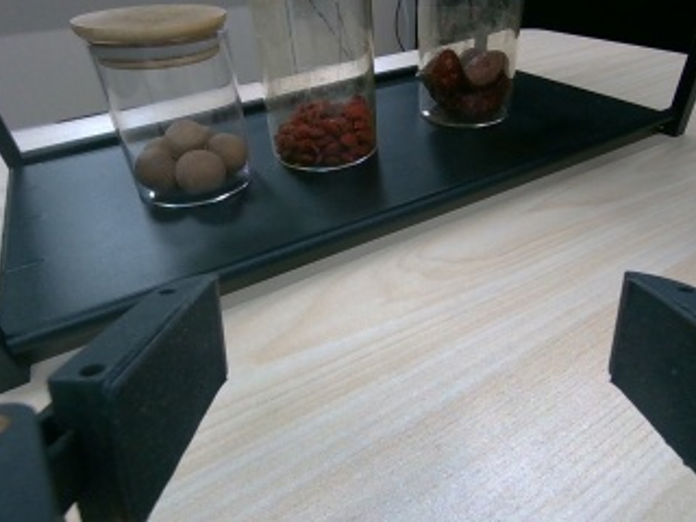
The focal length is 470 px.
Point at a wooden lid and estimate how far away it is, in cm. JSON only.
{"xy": [144, 25], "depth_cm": 19.9}
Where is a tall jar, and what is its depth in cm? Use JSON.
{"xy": [314, 38], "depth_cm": 23.5}
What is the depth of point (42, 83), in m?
1.30
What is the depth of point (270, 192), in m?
0.26
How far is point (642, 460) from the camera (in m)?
0.13
